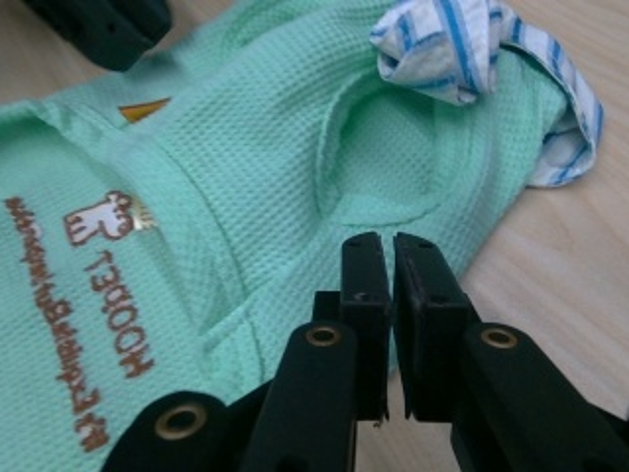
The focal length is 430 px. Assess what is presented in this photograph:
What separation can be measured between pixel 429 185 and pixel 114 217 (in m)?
0.111

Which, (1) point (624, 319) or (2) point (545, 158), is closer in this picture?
(1) point (624, 319)

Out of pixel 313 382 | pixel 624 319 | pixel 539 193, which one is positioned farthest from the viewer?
pixel 539 193

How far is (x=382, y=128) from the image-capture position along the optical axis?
14.0 centimetres

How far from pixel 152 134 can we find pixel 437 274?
9.1 cm

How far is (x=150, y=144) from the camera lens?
12.4cm

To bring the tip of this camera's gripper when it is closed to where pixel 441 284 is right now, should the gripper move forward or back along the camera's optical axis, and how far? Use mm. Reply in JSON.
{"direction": "back", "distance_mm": 35}

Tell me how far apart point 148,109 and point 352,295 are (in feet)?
0.442

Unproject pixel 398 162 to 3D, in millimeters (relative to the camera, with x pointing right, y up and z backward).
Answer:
(27, 24, -135)

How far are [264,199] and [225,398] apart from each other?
5.0 centimetres

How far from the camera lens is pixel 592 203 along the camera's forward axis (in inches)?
5.28

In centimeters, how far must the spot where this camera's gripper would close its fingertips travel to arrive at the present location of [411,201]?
2.8

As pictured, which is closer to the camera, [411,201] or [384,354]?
[384,354]

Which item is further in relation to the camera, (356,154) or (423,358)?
(356,154)

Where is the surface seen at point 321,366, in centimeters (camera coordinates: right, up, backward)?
(0.1, -1.9, -6.3)

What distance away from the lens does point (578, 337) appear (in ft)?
0.384

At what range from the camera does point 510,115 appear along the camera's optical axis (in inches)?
5.52

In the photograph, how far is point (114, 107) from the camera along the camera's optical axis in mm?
177

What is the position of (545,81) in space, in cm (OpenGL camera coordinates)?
(7.9, 5.3, -14.0)

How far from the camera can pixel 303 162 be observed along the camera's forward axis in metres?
0.119

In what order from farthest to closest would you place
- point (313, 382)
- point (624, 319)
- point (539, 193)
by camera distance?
point (539, 193), point (624, 319), point (313, 382)

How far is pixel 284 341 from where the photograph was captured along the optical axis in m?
0.103

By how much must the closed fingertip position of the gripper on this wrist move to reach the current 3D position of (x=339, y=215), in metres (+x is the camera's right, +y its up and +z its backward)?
(-0.009, 0.015, -0.014)

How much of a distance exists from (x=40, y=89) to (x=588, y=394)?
0.780 feet

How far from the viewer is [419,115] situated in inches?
5.67

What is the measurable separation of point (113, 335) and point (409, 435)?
0.312ft

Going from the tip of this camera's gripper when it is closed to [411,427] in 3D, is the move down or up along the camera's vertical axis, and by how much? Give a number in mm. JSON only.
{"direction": "down", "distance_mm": 43}
